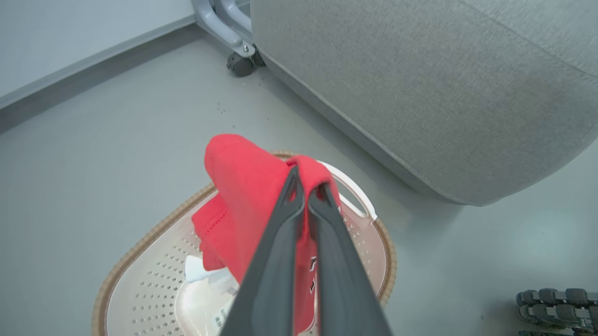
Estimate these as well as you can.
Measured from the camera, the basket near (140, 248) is 0.240m away.
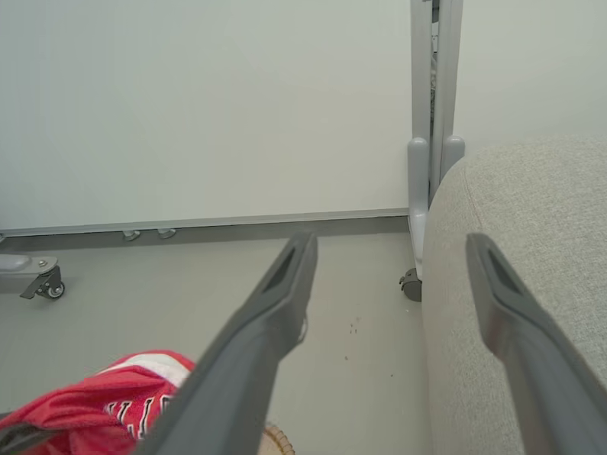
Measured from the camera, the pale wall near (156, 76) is 0.679m away.
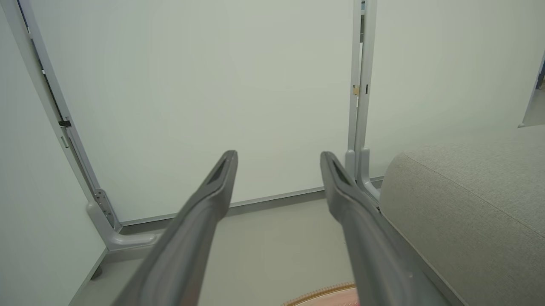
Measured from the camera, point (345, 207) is 0.078m away.
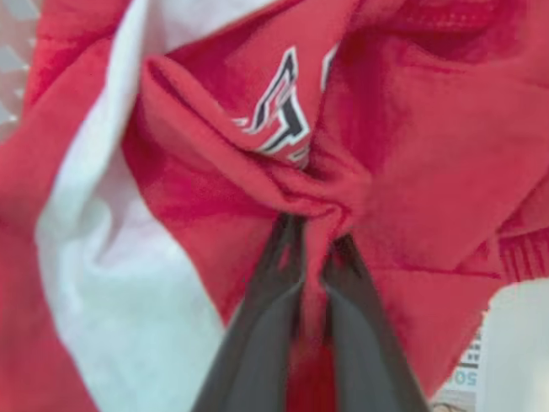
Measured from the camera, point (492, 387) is 0.150m away.
